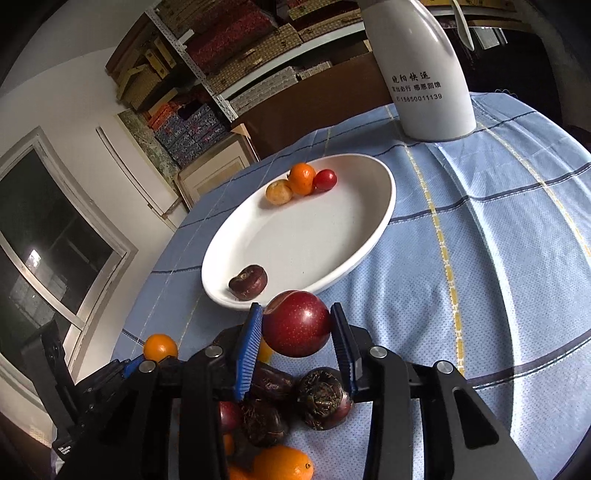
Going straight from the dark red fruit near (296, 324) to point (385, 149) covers 0.33m.
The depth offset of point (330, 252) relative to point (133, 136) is -0.87m.
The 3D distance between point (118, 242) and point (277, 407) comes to 1.46m.
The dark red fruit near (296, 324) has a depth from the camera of 0.11m.
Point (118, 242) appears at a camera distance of 1.09m.
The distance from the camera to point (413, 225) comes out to 0.20m.
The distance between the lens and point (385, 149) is 0.32m.
